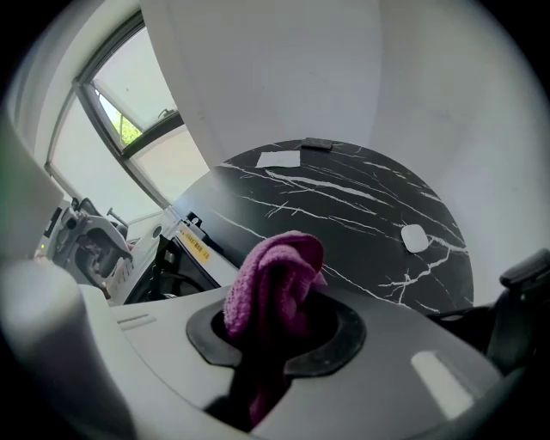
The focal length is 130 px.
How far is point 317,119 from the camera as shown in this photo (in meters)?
0.573

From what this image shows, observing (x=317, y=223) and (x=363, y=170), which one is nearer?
(x=317, y=223)

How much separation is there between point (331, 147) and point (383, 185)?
20.8 centimetres

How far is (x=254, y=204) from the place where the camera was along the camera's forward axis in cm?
27.9

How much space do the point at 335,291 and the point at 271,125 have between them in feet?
2.367

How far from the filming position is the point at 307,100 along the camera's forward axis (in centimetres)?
49.8

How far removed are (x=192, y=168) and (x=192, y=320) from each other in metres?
1.327

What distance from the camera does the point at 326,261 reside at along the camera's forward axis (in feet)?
0.615

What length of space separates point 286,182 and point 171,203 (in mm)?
1647

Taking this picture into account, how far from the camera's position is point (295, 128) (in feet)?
1.980

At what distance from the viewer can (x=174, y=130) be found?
713mm

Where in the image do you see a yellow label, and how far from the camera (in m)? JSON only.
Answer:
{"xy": [197, 249], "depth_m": 0.140}

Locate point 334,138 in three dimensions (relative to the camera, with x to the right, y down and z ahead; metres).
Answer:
(0.350, -0.472, 0.669)

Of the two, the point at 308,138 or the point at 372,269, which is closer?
the point at 372,269

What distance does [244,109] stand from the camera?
0.493m

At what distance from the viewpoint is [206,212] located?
292 millimetres

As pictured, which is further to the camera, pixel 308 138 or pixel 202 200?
pixel 308 138

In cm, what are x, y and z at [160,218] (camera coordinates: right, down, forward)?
(-20.6, 0.2, 18.5)

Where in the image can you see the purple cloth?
(272, 274)
